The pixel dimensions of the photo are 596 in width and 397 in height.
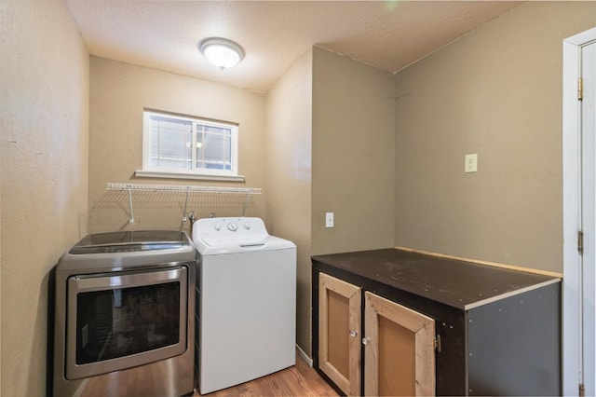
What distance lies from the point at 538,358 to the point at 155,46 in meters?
3.00

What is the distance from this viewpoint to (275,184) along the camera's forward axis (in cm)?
245

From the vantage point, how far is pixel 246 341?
1.67m

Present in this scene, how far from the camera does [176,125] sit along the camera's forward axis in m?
2.35

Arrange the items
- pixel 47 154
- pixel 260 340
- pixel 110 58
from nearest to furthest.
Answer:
pixel 47 154, pixel 260 340, pixel 110 58

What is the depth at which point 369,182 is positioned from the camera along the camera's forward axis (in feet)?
6.95

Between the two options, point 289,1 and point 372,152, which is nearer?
point 289,1

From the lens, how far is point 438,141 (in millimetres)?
1898

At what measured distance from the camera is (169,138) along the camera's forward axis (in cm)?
232

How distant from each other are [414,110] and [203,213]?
2091mm

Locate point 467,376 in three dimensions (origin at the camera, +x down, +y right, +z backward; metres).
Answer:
(0.66, 0.63, -0.93)

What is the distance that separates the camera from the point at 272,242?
5.98 feet

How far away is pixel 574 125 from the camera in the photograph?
49.6 inches

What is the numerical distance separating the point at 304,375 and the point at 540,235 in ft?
5.59

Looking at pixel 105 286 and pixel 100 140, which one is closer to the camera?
pixel 105 286

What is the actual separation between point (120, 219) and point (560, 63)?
3080 millimetres

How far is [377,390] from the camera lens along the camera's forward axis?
1.30m

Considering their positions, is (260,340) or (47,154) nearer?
(47,154)

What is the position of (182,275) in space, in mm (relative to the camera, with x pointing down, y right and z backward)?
(460, -689, -1495)

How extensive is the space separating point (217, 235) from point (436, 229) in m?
1.74

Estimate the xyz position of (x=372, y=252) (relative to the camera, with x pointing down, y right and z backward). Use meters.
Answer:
(0.44, 0.61, -2.03)

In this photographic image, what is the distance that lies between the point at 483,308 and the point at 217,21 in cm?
210

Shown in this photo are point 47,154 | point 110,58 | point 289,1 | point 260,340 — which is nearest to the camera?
point 47,154
